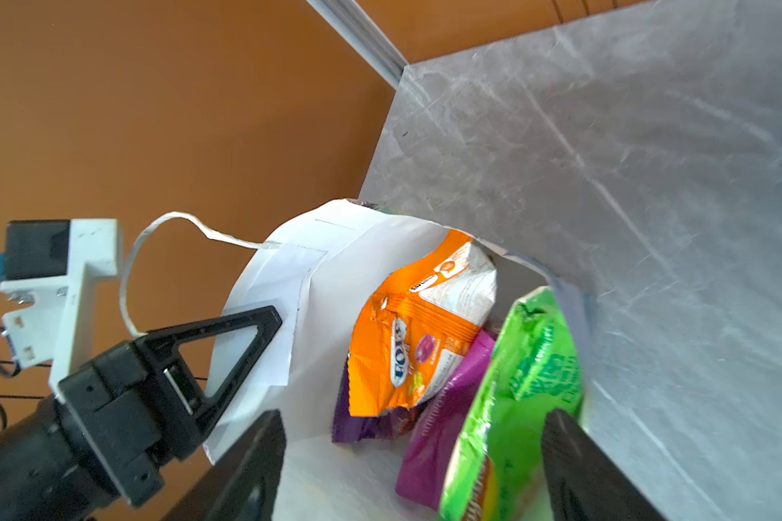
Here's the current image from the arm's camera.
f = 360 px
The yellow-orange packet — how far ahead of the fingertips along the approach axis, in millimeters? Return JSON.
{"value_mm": 134}
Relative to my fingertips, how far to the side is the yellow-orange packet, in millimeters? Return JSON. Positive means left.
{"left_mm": -5}
